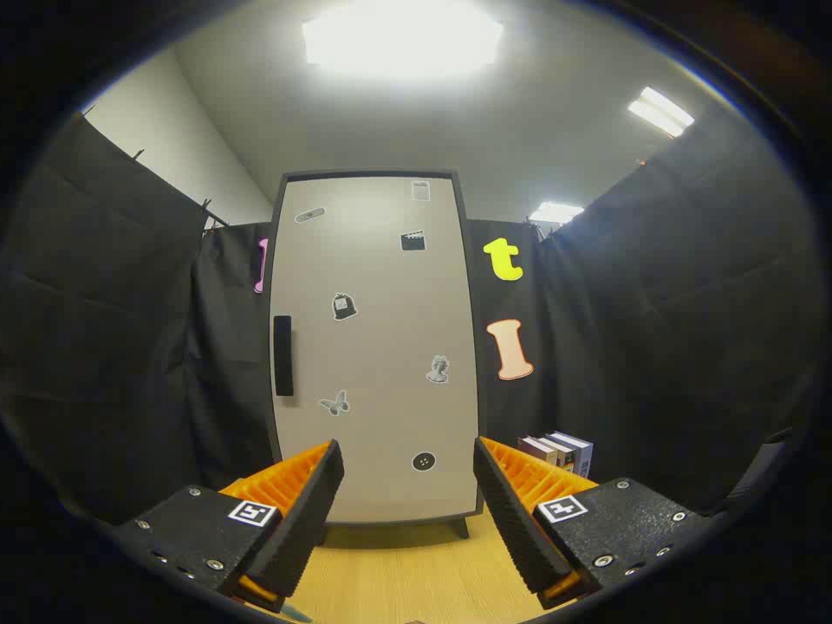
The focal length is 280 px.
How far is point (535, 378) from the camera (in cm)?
127.0
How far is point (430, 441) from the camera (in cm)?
43.2
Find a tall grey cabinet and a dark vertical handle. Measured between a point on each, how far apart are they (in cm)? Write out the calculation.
Tall grey cabinet: at (374, 347), depth ≈ 45.2 cm
Dark vertical handle: at (282, 354), depth ≈ 41.6 cm
Gap across the image ≈ 14.5 cm
Depth gap = 45.2 - 41.6 = 3.6 cm
Total distance = √(gap across the image² + depth gap²) = √(14.5² + 3.6²) = 14.9 cm
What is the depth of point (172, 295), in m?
1.008
